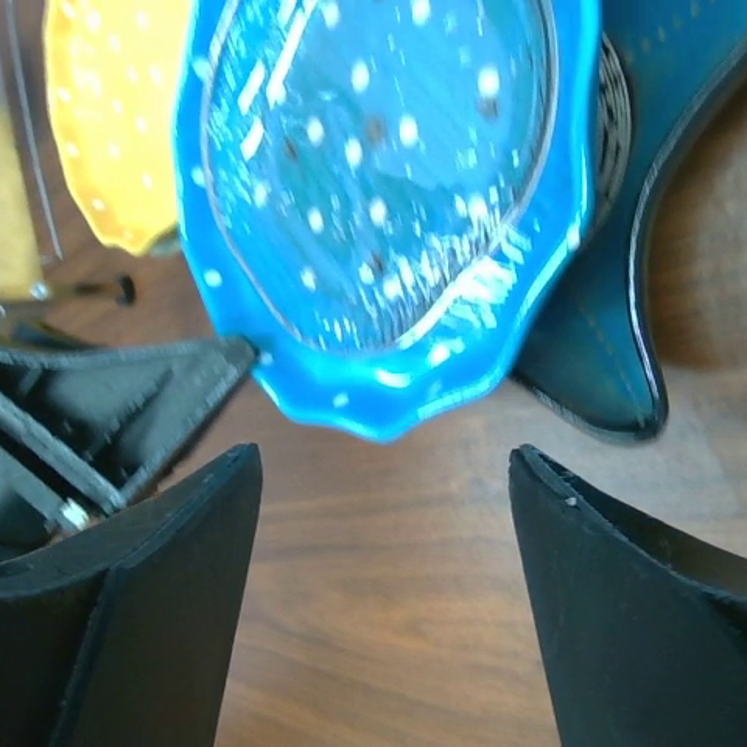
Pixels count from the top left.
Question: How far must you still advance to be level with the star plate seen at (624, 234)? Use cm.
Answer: The star plate seen at (624, 234) is 6.2 cm ahead.

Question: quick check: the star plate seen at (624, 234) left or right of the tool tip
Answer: For the star plate seen at (624, 234), it's right.

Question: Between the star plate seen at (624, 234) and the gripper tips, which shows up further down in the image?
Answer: The gripper tips are further down in the image.

